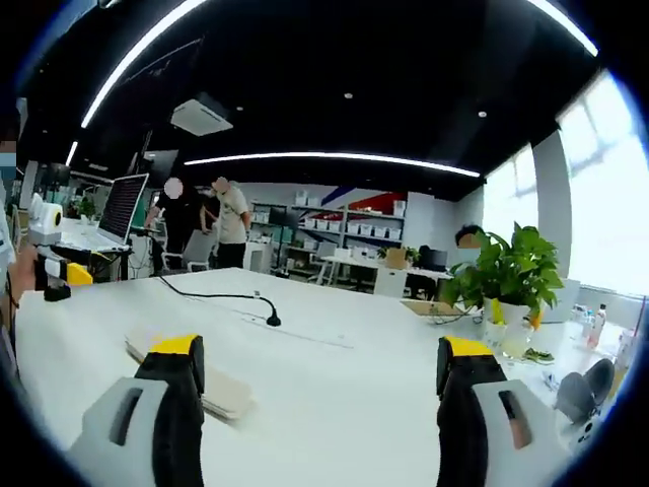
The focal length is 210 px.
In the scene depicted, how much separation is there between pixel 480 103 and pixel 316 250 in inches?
183.40

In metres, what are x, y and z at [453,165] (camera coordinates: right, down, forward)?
(2.713, -1.585, 3.562)

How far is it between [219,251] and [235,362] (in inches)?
84.15

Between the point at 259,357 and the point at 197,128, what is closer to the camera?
the point at 259,357

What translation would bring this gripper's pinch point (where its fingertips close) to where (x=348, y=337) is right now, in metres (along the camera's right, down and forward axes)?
(0.057, 0.181, 0.372)

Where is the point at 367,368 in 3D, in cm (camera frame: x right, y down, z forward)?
(8.9, 24.1, 35.4)

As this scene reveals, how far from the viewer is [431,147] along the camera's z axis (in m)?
3.135

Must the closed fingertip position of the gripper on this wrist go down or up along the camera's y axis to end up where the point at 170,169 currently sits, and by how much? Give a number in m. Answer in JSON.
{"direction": "up", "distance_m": 0.705}

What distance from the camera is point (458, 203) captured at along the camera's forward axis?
4.599m

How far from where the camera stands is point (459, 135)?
8.282ft

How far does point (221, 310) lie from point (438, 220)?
5.391 meters

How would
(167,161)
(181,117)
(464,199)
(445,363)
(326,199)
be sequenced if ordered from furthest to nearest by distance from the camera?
1. (326,199)
2. (464,199)
3. (181,117)
4. (167,161)
5. (445,363)

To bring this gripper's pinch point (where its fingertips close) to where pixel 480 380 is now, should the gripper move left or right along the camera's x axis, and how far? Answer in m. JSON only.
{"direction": "right", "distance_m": 0.052}

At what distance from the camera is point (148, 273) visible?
1639mm

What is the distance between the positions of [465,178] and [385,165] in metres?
1.976

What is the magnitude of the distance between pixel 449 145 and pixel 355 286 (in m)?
3.178

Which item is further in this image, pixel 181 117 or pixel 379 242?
pixel 379 242

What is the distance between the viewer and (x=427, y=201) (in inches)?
192.91

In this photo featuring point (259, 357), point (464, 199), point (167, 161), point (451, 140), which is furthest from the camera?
point (464, 199)

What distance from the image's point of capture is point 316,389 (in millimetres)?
280

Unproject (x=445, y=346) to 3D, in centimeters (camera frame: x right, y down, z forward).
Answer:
(6.4, 5.3, 8.7)

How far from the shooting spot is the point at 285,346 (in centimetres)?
41.1

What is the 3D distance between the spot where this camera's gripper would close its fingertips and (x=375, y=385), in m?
0.268

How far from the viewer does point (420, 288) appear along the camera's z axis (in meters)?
3.238

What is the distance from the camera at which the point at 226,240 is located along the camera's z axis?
215.7 cm

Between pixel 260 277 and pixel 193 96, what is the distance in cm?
286.3

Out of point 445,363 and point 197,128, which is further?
point 197,128
